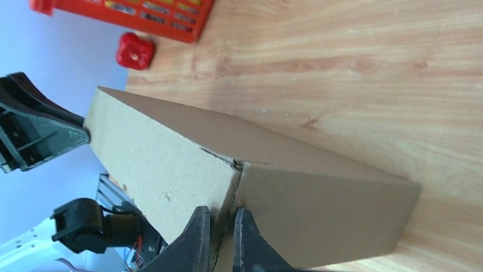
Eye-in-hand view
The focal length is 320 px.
How much distance separates the camera from the box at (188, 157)? (Unit: m)
0.162
To grab the box, do I steer left or right?
left
